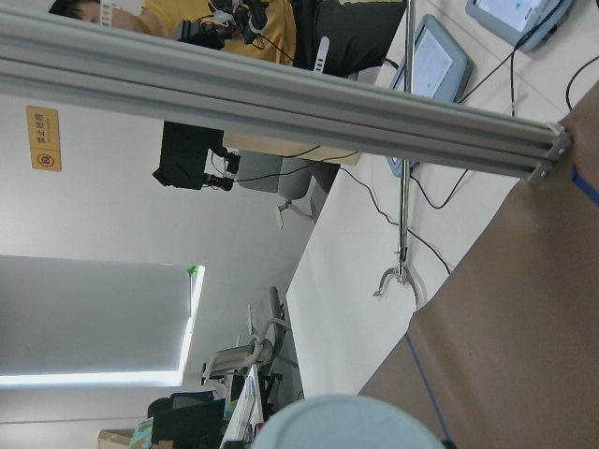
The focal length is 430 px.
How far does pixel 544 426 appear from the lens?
502 millimetres

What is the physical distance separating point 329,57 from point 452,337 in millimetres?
1033

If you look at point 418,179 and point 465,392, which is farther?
point 418,179

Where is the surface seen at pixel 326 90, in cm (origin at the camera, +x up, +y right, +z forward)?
(12.0, 2.3, 39.2)

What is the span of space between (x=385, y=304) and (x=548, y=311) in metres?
0.554

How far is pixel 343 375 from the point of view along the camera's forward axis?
47.93 inches

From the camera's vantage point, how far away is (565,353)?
484 millimetres

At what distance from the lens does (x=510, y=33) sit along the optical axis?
0.704 metres

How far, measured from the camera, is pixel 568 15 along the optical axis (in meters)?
0.630

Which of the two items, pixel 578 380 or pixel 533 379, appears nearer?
pixel 578 380

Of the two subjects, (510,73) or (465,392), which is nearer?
(465,392)

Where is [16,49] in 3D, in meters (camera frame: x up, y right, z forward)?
(0.131, -0.214, 0.324)

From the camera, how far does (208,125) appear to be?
39.0 centimetres

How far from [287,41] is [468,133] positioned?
113.7 centimetres

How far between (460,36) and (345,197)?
1.846 feet

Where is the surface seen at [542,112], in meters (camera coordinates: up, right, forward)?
(0.171, 0.374, 0.668)

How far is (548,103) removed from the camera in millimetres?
658

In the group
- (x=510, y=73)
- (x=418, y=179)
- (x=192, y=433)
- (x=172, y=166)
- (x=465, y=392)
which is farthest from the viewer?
(x=192, y=433)

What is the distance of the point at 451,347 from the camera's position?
2.171 feet

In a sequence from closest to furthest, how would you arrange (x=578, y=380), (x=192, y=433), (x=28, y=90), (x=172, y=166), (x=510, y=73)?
(x=28, y=90) → (x=578, y=380) → (x=510, y=73) → (x=172, y=166) → (x=192, y=433)

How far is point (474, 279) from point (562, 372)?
0.172 m

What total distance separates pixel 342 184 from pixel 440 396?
779mm

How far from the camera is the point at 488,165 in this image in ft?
1.621
